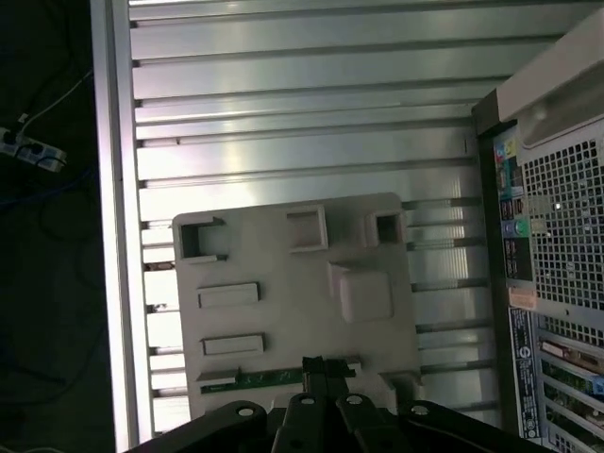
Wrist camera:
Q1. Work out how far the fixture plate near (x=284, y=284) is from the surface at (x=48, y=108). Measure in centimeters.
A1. About 123.4 cm.

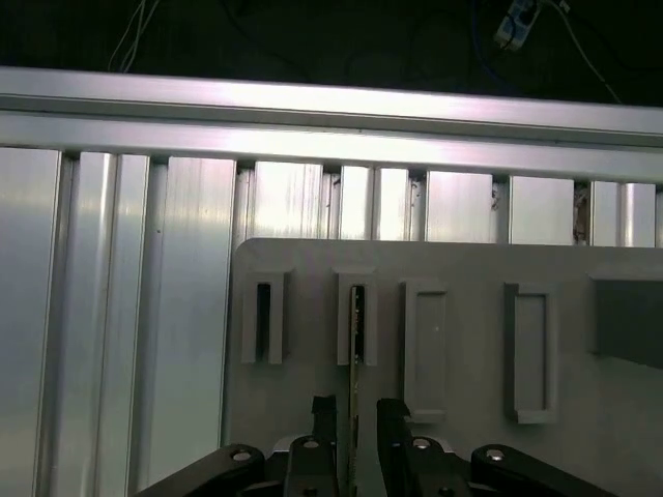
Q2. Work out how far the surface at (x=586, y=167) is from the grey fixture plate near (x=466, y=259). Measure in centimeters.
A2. About 7.7 cm.

